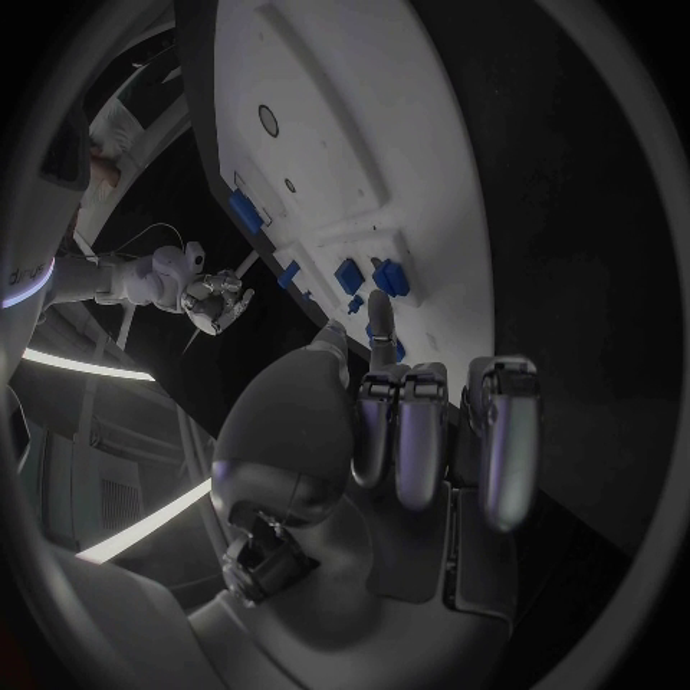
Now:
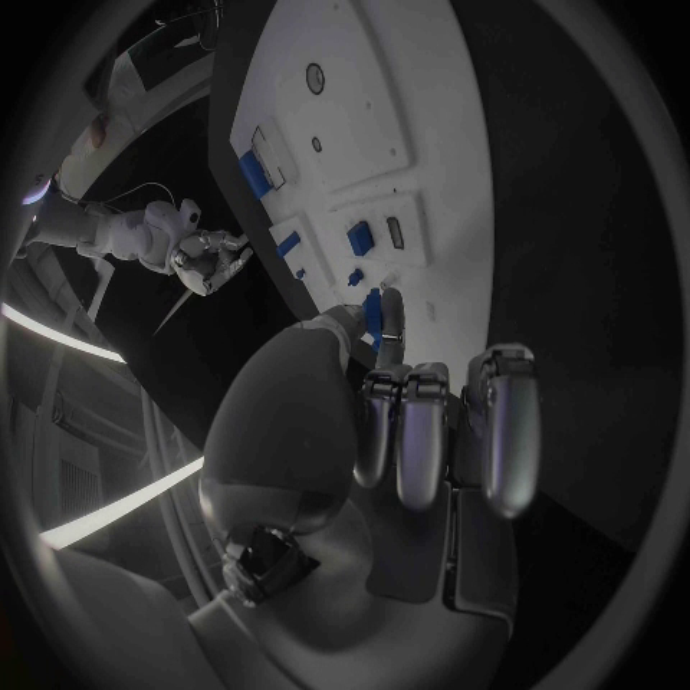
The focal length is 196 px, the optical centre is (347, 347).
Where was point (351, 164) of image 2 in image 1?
[325, 204]
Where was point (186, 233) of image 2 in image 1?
[192, 276]
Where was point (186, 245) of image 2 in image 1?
[192, 290]
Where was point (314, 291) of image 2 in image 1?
[324, 309]
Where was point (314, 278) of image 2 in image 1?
[320, 299]
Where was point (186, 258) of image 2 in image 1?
[194, 300]
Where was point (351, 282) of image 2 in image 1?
[351, 310]
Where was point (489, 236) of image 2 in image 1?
[484, 276]
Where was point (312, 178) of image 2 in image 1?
[297, 213]
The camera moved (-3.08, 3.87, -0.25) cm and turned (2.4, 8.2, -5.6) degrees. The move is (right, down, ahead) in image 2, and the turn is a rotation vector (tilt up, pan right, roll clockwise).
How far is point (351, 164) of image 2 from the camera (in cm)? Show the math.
Same point in image 1: (325, 204)
Lens distortion: too large to triangulate
Estimated depth ≈ 13.6 cm
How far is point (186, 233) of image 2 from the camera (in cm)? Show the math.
Same point in image 1: (192, 276)
Lens distortion: too large to triangulate
Estimated depth ≈ 26.0 cm
